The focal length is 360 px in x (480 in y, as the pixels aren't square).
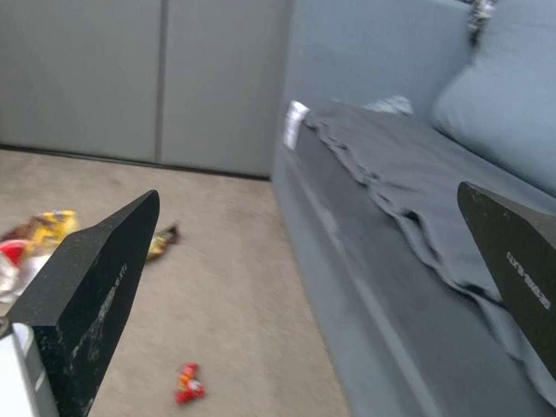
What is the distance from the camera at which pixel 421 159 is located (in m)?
0.643

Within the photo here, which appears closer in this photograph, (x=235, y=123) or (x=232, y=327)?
(x=232, y=327)

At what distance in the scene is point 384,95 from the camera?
1.019 meters

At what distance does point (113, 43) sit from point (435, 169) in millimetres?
898

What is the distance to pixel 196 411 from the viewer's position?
551 millimetres

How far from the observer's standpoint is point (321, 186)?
658mm

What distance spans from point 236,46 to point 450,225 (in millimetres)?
811

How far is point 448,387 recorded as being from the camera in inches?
13.39

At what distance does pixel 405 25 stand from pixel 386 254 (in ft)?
2.292

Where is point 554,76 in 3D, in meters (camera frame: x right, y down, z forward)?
(0.534, -0.191, 0.680)

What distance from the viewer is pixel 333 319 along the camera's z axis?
0.685 metres

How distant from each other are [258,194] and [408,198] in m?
0.715

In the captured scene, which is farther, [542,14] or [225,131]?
[225,131]

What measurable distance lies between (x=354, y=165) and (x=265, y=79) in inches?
24.69

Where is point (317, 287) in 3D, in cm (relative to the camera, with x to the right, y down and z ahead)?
(8.4, 12.5, 76.7)

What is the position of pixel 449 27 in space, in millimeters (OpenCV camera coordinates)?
(476, -377, 978)

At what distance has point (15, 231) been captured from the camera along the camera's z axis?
698 millimetres

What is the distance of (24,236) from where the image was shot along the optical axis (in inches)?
27.80

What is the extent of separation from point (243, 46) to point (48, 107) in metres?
0.597

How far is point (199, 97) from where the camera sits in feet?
3.652

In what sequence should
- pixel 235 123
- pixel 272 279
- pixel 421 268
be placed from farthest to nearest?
pixel 235 123
pixel 272 279
pixel 421 268

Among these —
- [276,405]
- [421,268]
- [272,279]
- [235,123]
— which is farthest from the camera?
[235,123]

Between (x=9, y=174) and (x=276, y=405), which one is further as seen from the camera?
(x=9, y=174)
